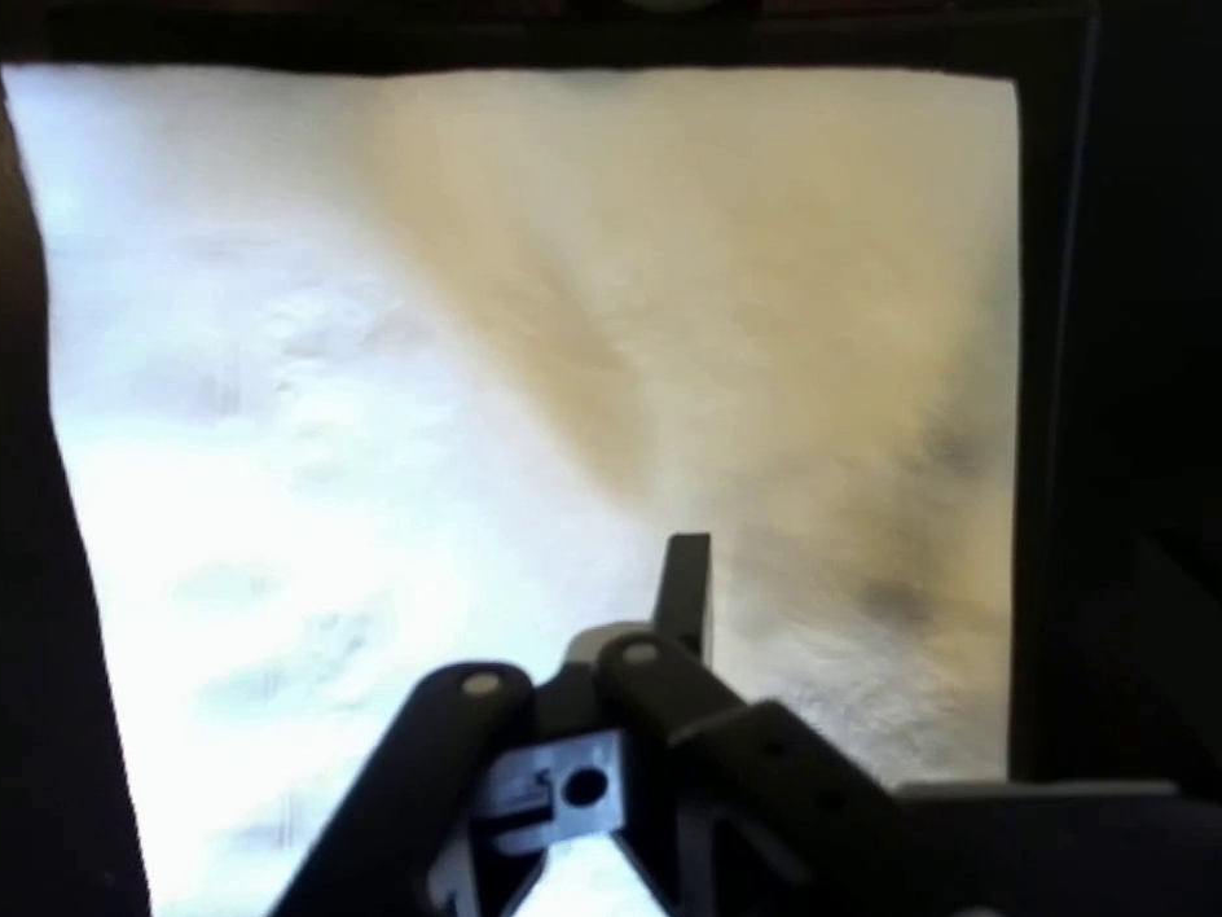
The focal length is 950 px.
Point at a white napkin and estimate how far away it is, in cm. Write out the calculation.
Pixel: (496, 321)
Edge pixels: (74, 498), (1010, 498)
Size in pixels = 1010 - 74 = 936 px
Physical size ~ 16.2 cm
Depth = focal length * physical size / size in pixels = 950 * 16.2 / 936 = 16.4 cm
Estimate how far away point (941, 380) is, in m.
0.163
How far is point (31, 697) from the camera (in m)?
0.281
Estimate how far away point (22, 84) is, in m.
0.151
